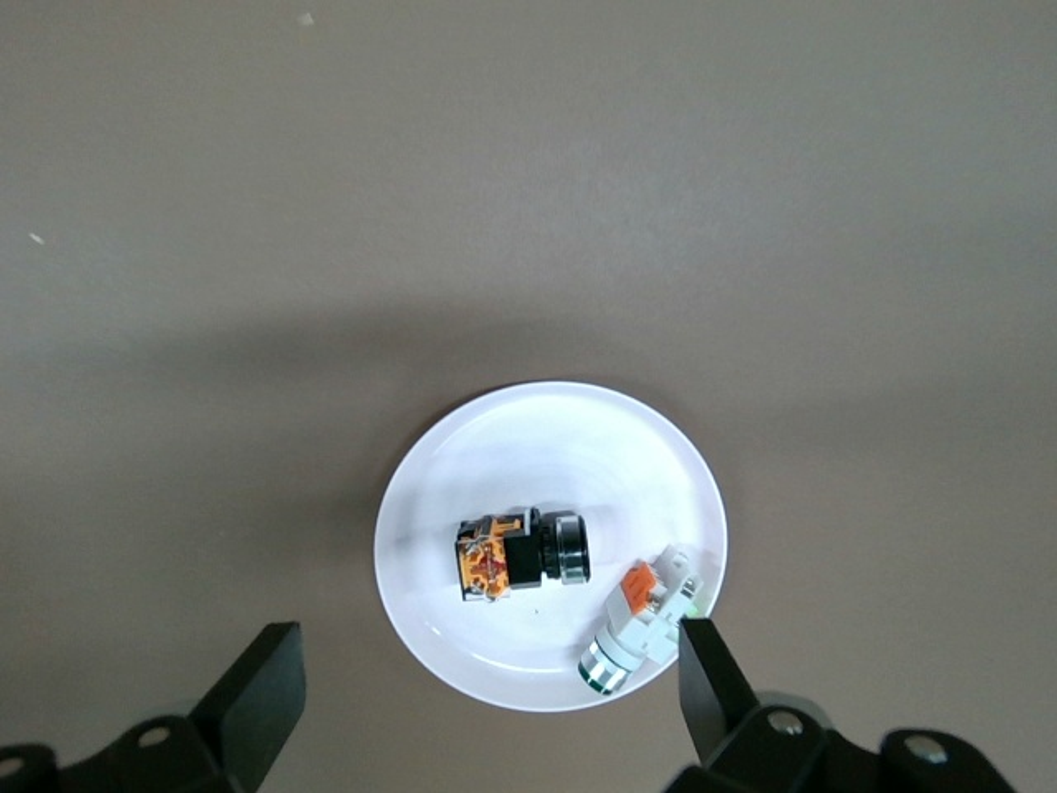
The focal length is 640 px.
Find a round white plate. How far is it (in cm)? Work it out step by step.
Position in the image: (578, 446)
Edge pixels: (442, 677), (655, 412)
Apparent size = sqrt((655 - 442)^2 + (677 - 412)^2) = 340 px
Real size ≈ 18.4 cm
Distance = focal length * real size / apparent size = 640 * 18.4 / 340 = 34.6 cm
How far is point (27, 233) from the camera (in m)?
0.306
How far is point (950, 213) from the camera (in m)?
0.325
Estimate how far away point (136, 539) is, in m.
0.339
